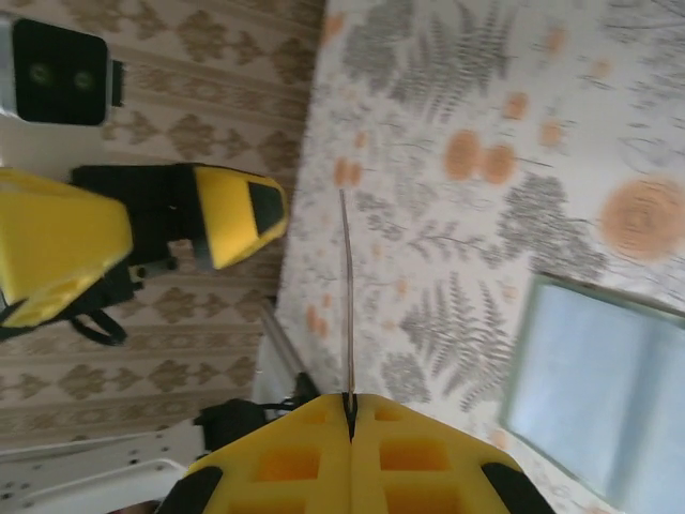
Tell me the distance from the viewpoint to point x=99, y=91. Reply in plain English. 19.8 centimetres or so.
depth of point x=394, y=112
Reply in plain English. Close to 41.7 centimetres.
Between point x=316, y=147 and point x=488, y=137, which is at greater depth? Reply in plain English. I'd go with point x=316, y=147.
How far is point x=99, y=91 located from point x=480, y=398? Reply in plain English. It comes to 29.9 centimetres.
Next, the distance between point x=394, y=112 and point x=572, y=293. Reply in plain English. Approximately 25.6 centimetres.
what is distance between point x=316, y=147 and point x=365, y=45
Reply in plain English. 15.9 centimetres
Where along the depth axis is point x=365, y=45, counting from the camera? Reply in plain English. 48.0 centimetres.
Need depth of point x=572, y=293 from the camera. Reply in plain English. It's about 23.8 centimetres away.
